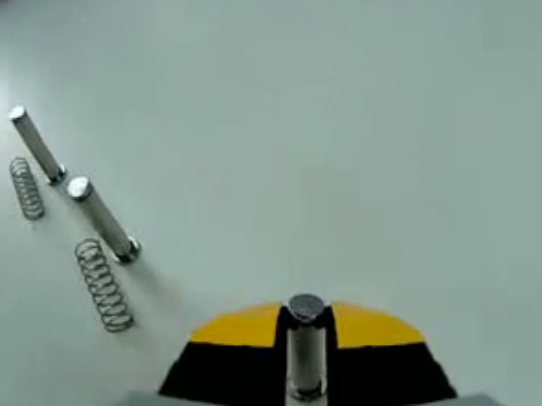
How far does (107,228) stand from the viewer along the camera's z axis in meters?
0.175

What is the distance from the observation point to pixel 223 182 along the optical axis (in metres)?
0.224

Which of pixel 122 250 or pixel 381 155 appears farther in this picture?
pixel 381 155

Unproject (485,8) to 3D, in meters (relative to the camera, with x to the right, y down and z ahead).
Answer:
(0.231, -0.201, 0.330)

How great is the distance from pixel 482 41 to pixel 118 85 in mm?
325

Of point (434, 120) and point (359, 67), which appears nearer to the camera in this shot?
point (434, 120)

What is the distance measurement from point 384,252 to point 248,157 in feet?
0.327

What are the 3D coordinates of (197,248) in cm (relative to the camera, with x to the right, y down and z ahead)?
(-3.8, 2.5, 20.1)

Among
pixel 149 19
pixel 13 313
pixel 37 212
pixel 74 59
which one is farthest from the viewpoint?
pixel 149 19

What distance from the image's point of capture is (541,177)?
7.92 inches

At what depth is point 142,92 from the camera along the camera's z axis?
0.282 metres

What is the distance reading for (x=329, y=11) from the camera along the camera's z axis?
336mm

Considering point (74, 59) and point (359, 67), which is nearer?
point (359, 67)

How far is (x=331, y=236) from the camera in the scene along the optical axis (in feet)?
0.650

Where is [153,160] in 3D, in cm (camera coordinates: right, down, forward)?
(-7.5, -2.5, 23.9)

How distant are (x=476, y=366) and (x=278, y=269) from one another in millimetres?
107

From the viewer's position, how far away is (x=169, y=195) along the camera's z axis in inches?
8.76

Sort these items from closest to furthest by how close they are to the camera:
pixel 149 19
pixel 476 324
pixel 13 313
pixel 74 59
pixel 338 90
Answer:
pixel 476 324
pixel 13 313
pixel 338 90
pixel 74 59
pixel 149 19

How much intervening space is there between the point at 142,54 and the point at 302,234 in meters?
0.230

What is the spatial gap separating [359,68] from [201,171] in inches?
5.74

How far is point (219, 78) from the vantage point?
11.18 inches

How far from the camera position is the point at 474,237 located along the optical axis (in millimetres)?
186

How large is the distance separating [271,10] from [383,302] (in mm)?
296
